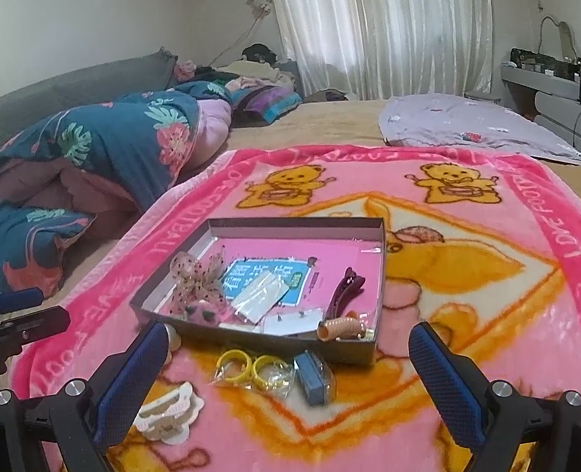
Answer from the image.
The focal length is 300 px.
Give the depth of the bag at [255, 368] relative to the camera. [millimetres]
267 mm
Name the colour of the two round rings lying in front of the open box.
Yellow
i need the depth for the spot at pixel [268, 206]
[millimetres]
590 mm
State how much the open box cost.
The photo can't show what the box cost.
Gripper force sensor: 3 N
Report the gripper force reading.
The gripper force sensor reads 3 N.
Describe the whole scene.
An open box with a pink inside sits on a pink and orange blanket printed with cartoon bears, holding several small items, with a few more items lying in front of it. Dark gripper fingers show at the lower left and right edges. Behind are a pile of patterned bedding, other fabrics and a pale curtain.
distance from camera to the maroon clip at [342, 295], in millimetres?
323 mm
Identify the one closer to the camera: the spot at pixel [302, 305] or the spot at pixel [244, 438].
The spot at pixel [244, 438]
